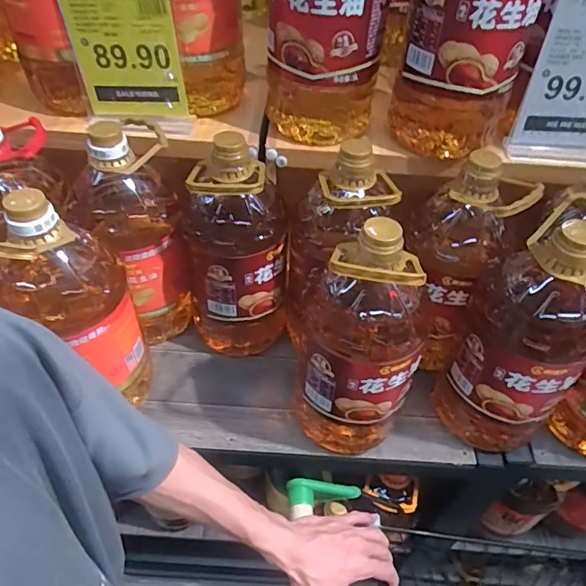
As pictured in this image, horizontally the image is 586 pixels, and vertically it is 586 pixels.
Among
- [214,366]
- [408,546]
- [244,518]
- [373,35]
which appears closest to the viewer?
[244,518]

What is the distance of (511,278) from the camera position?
570 millimetres

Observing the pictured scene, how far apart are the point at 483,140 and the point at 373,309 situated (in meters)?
0.31

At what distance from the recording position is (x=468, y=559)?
3.825 ft

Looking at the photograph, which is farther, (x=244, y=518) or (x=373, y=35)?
(x=373, y=35)

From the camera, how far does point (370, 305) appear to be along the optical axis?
0.56 metres

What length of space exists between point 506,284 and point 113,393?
1.484 ft

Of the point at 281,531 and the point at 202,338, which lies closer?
the point at 281,531

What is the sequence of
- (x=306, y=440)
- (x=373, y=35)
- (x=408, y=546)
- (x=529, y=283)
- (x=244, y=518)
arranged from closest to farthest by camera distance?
(x=244, y=518) → (x=529, y=283) → (x=373, y=35) → (x=306, y=440) → (x=408, y=546)

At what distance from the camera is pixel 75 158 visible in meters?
0.72

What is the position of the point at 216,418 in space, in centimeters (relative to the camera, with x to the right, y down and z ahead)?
(-11.6, 19.0, 73.2)

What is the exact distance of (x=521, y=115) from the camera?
2.304ft

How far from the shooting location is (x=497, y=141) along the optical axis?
0.73m

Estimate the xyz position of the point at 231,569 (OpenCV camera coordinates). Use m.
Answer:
(-0.160, 0.722, 1.247)

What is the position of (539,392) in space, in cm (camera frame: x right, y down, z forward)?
(29.6, 11.9, 58.2)

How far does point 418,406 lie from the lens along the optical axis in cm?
76.9

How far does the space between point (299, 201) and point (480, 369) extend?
35.5 centimetres

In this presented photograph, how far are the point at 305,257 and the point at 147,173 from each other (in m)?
0.25

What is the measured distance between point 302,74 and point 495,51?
0.776 ft

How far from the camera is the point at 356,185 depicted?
634mm

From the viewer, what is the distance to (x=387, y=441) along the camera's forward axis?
0.71 metres

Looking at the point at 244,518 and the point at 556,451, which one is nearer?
the point at 244,518

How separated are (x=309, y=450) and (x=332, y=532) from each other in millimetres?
167
